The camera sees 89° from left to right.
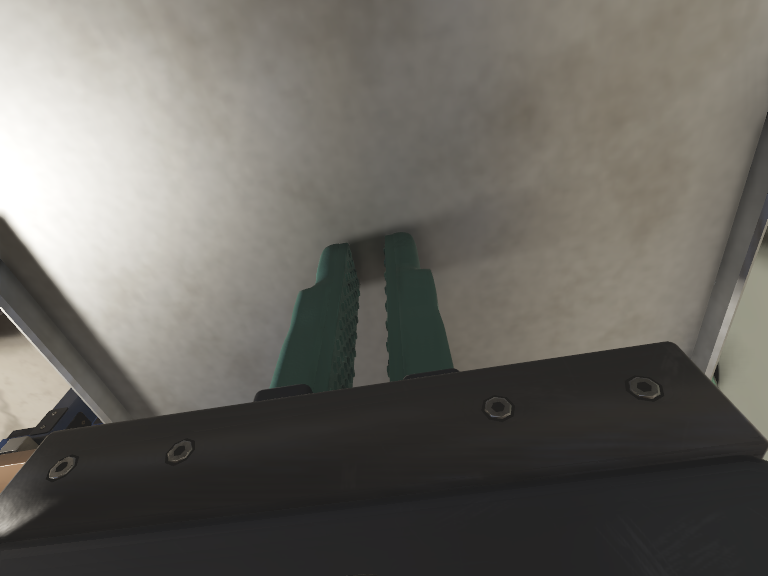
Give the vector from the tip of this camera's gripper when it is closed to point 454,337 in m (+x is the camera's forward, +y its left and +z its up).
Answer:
(0.022, -0.036, -0.032)

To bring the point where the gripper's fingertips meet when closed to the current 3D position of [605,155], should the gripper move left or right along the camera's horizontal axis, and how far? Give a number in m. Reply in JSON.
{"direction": "right", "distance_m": 0.080}

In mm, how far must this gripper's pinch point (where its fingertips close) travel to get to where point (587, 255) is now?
85

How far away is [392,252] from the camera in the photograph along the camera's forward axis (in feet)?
0.438

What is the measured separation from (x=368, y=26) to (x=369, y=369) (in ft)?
0.437

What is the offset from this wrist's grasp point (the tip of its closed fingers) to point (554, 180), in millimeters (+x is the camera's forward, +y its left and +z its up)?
(-15, -64, 27)

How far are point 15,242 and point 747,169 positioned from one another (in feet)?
0.862

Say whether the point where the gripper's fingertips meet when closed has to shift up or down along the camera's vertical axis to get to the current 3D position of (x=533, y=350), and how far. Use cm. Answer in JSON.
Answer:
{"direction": "down", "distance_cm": 3.9}

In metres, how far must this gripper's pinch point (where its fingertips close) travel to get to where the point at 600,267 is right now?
0.092

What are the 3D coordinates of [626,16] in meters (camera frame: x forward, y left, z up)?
(0.112, -0.069, 0.077)

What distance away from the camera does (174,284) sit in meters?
0.155

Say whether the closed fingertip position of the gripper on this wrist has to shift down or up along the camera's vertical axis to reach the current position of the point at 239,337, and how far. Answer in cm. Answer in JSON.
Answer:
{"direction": "down", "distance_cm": 3.2}

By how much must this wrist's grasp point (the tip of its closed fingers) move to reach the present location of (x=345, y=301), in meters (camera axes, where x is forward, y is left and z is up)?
(-0.032, 0.007, -0.015)

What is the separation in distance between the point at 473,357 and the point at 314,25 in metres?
0.141

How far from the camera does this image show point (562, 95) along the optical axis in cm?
12.3

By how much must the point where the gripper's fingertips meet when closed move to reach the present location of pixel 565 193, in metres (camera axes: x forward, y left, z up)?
(-0.012, -0.069, 0.023)

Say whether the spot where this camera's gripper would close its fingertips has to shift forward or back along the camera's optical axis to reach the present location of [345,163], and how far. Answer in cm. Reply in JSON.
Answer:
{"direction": "back", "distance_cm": 2.0}

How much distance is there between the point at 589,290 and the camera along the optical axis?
163 millimetres

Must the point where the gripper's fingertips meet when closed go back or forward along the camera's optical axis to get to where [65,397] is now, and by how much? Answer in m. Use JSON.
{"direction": "forward", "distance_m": 0.446}

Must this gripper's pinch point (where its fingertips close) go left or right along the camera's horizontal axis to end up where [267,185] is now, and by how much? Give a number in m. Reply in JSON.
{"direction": "left", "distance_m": 0.035}
